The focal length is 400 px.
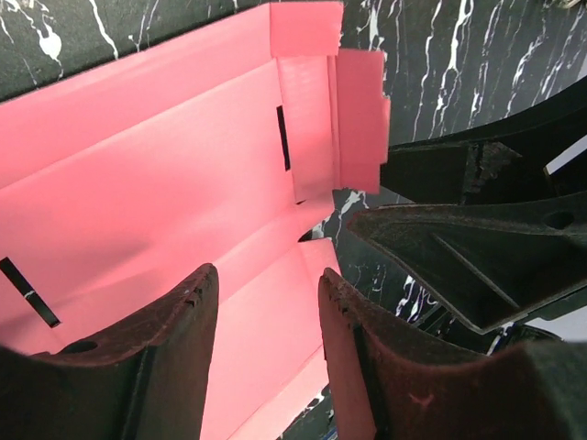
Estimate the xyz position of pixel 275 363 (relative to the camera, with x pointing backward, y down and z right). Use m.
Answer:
(-0.243, 0.089, -0.011)

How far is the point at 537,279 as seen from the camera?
170mm

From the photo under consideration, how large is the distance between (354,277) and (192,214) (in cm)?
17.0

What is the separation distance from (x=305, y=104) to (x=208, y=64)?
52 mm

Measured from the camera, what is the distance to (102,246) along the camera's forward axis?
0.140m

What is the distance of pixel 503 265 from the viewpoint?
0.575ft

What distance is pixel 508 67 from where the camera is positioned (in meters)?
0.368

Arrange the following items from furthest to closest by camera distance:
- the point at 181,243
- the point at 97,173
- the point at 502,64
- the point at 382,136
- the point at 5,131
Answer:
the point at 502,64 → the point at 382,136 → the point at 181,243 → the point at 97,173 → the point at 5,131

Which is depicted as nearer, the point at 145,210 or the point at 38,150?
the point at 38,150

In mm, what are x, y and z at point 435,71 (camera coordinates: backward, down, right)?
(-276, -101, 97)

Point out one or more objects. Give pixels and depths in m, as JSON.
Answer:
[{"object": "sheet", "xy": [130, 183], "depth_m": 0.140}]

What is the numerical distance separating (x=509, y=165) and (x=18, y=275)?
8.42 inches

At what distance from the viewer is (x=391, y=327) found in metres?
0.087

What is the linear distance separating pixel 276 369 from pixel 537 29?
390mm

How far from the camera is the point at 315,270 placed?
0.804 ft

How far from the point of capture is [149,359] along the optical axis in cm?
6.6

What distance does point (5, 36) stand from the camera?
102mm

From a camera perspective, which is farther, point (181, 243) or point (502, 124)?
point (502, 124)
